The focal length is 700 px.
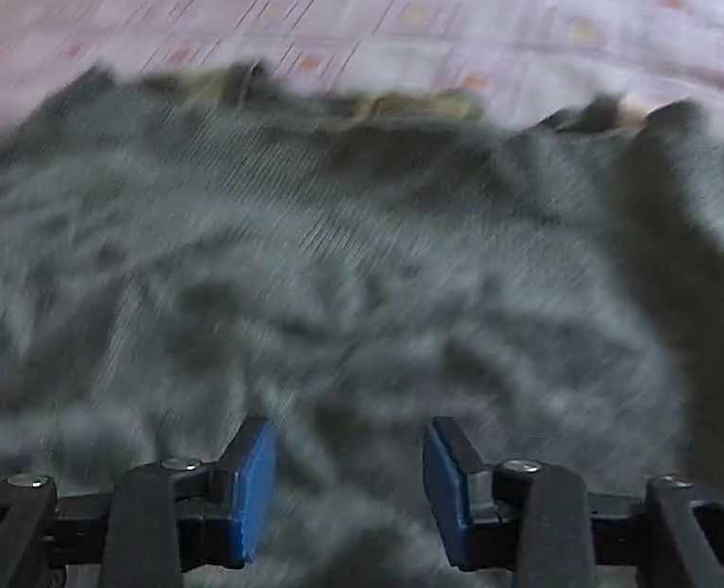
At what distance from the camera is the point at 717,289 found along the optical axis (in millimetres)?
196

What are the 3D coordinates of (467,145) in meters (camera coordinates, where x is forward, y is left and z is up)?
(0.254, -0.039, 0.055)

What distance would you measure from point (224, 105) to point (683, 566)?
0.29m

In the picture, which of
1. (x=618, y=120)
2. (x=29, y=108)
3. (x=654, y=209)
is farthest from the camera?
(x=29, y=108)

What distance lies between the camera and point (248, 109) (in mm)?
305

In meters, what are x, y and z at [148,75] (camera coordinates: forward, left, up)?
(0.331, 0.107, 0.109)

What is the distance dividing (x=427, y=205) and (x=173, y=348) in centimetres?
10.1

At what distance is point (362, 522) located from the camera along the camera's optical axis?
0.597ft

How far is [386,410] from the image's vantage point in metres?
0.20

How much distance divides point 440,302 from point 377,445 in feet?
0.17

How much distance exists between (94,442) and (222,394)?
46mm

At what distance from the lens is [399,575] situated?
0.17 metres

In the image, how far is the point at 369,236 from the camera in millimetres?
246

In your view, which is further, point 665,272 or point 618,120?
point 618,120

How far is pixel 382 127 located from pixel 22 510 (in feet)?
0.71

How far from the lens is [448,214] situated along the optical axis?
0.24 m

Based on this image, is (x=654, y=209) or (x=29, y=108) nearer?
(x=654, y=209)

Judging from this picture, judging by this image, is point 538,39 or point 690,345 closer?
point 690,345

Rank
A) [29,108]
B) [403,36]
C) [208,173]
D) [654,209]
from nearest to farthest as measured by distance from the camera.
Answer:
[654,209]
[208,173]
[403,36]
[29,108]

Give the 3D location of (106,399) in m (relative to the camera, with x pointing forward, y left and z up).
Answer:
(0.221, 0.085, -0.035)

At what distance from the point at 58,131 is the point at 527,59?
0.730 feet

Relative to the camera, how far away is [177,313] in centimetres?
23.6

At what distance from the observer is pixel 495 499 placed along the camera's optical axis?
10.1 centimetres
